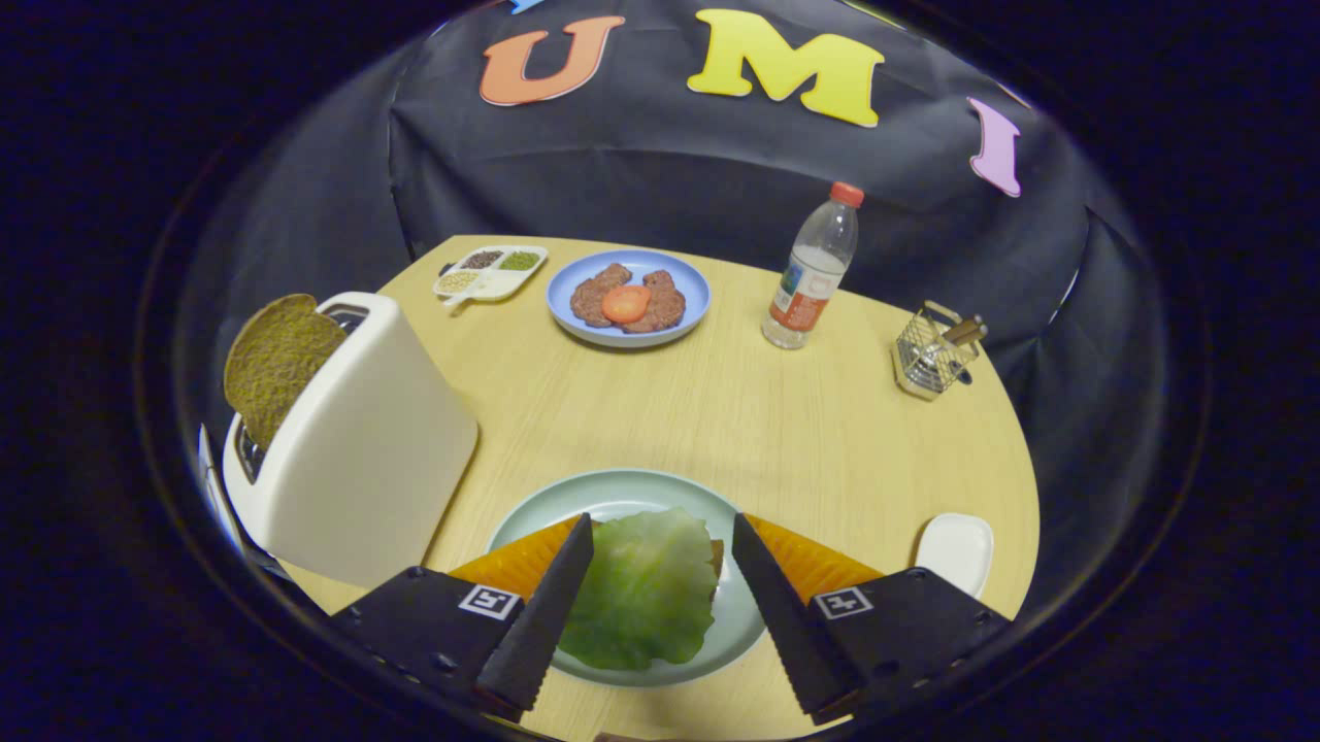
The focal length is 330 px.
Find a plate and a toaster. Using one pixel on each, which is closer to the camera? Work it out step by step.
Plate: pixel (644, 261), depth ≈ 47.4 cm
Toaster: pixel (400, 410), depth ≈ 15.2 cm
Compare the depths: 15.2 < 47.4
Answer: toaster
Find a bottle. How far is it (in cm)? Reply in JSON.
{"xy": [827, 235], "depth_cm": 27.4}
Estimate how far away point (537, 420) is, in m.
0.29
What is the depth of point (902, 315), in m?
0.52
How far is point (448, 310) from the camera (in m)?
0.39
